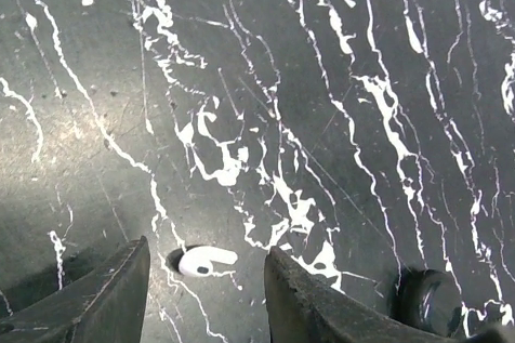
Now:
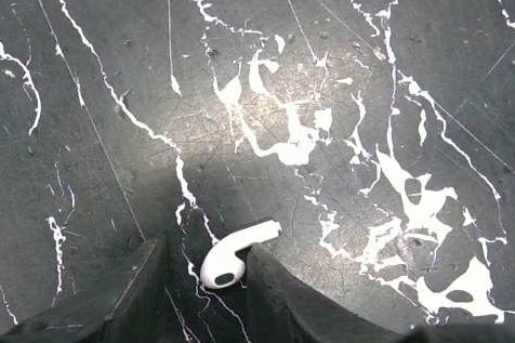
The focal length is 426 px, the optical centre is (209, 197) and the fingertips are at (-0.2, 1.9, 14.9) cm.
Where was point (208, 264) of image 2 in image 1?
[184, 261]
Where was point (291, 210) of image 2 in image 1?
[227, 217]
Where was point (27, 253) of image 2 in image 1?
[30, 264]
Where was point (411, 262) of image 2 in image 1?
[295, 246]
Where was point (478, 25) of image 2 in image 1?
[319, 101]
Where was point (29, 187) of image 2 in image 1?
[32, 206]
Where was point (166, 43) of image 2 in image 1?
[141, 95]
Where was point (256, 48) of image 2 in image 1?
[202, 104]
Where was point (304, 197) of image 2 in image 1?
[234, 207]
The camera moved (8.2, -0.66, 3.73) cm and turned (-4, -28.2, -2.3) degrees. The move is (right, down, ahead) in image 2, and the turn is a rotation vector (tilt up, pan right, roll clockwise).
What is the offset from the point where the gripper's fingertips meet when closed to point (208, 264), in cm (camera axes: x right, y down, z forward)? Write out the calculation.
Match in image 1: (184, 261)
Lens distortion: small
Corrected for the turn = (184, 261) rotated by (4, 28.2, 2.3) degrees = (403, 238)
Shift in x = 403 - 208 = 195 px
Pixels from centre = 403 - 209 = 194 px
Depth = (focal length * move right - pixels from centre * move ahead) / shift = (426 * 8.2 - 194 * 3.73) / 195 = (3493.2 - 723.62) / 195 = 2769.58 / 195 = 14.2 cm
Right of the camera = (x - centre x) * depth / focal length = (208 - 209) * 14.2 / 426 = 0.0 cm
Down from the camera = (y - centre y) * depth / focal length = (264 - 197) * 14.2 / 426 = 2.2 cm
From the fingertips = (right, down, depth) - fingertips = (0.0, 2.2, 14.2) - (-0.2, 1.9, 14.9) = (0.2, 0.3, -0.7) cm
Is that point where the fingertips would close? yes
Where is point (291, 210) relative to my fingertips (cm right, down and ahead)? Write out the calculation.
Match in image 1: (227, 217)
Lens distortion: small
Corrected for the turn = (227, 217) rotated by (4, 28.2, 2.3) degrees = (461, 193)
Shift in x = 461 - 291 = 170 px
Pixels from centre = 461 - 209 = 252 px
Depth = (focal length * move right - pixels from centre * move ahead) / shift = (426 * 8.2 - 252 * 3.73) / 170 = (3493.2 - 939.96) / 170 = 2553.24 / 170 = 15.0 cm
Right of the camera = (x - centre x) * depth / focal length = (291 - 209) * 15.0 / 426 = 2.9 cm
Down from the camera = (y - centre y) * depth / focal length = (210 - 197) * 15.0 / 426 = 0.5 cm
From the fingertips = (right, down, depth) - fingertips = (2.9, 0.5, 15.0) - (-0.2, 1.9, 14.9) = (3.1, -1.4, 0.1) cm
Is that point where the fingertips would close? maybe
